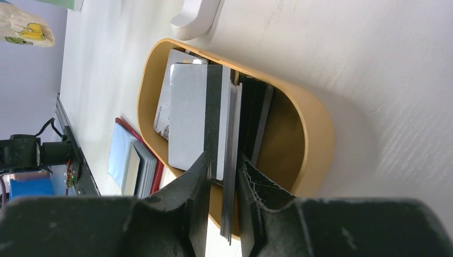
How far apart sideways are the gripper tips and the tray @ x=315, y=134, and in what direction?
50 millimeters right, more or less.

